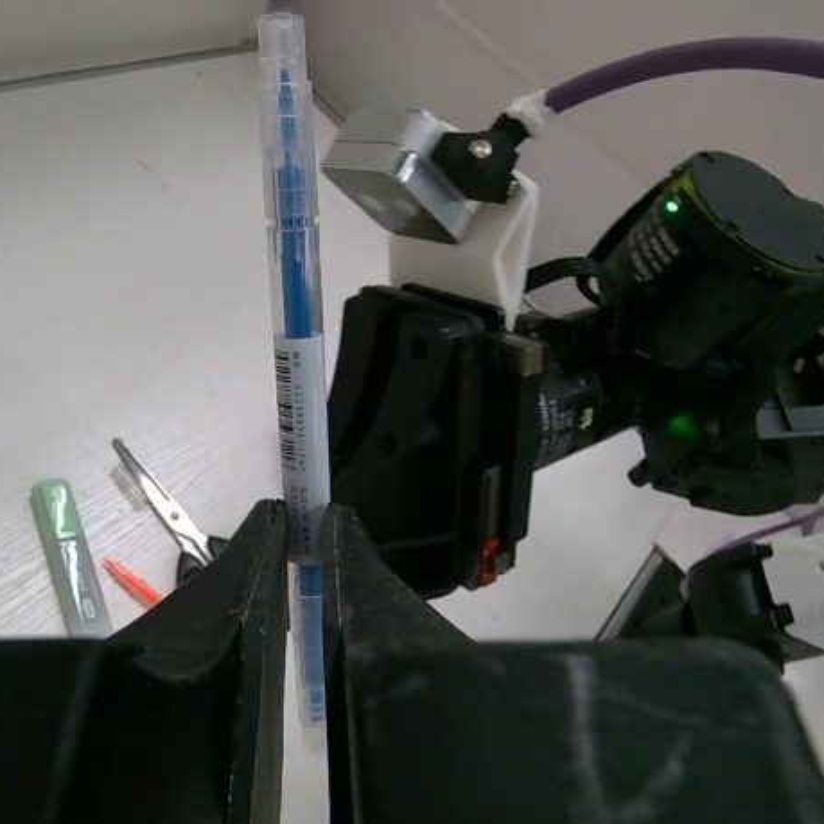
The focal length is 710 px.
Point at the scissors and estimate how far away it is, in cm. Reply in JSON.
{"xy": [192, 548], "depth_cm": 47.2}
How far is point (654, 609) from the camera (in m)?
0.61
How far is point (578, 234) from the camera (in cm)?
76.0
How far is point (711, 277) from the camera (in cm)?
22.0
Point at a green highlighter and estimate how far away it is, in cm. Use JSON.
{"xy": [52, 498], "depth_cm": 44.4}
